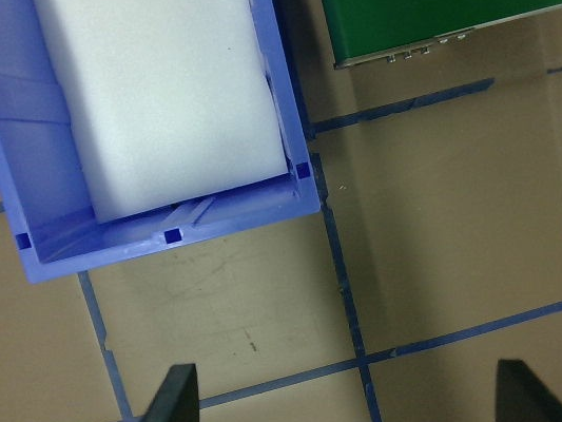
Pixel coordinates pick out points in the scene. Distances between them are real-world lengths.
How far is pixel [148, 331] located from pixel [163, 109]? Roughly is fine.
The distance is about 9 inches.
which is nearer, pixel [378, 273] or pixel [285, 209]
The nearer one is pixel [285, 209].
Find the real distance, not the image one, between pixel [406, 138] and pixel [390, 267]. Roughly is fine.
My estimate is 5 inches.
